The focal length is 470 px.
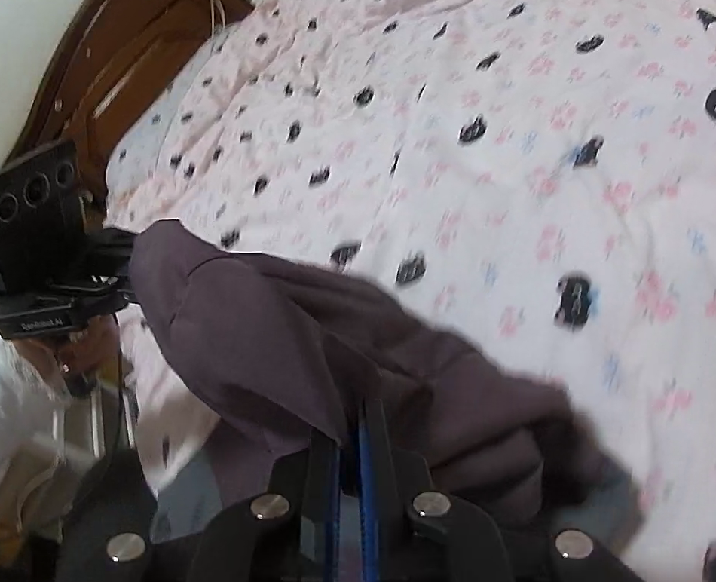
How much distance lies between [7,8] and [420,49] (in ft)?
4.931

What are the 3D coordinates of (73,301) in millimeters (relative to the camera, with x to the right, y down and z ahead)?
(-154, 6, 220)

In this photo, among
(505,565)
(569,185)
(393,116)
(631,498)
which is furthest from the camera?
(393,116)

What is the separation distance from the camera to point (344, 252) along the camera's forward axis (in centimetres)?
43.1

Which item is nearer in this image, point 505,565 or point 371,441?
point 505,565

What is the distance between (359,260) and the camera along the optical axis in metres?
0.411

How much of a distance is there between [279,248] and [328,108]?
0.271 meters

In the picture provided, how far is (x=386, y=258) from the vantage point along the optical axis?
15.41 inches

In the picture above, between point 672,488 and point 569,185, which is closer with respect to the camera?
point 672,488

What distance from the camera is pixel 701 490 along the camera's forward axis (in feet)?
0.536

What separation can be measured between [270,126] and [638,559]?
776 mm

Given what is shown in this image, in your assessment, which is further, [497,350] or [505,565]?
[497,350]

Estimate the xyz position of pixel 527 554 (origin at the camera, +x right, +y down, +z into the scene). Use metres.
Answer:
(0.031, 0.047, 0.071)

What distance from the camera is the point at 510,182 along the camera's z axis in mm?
348

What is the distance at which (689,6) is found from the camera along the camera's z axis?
29.8cm

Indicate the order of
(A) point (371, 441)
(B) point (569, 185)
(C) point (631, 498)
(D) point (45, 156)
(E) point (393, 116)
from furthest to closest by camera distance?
(E) point (393, 116) → (B) point (569, 185) → (D) point (45, 156) → (C) point (631, 498) → (A) point (371, 441)

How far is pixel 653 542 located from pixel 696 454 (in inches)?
1.86

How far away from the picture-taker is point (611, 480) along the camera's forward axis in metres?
0.195

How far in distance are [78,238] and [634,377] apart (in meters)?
0.342

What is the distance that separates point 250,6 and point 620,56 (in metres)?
1.375

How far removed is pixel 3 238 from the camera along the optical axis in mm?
205

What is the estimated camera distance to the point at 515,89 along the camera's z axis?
40.4cm

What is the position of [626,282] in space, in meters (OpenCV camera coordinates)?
(0.159, -0.005, 0.246)
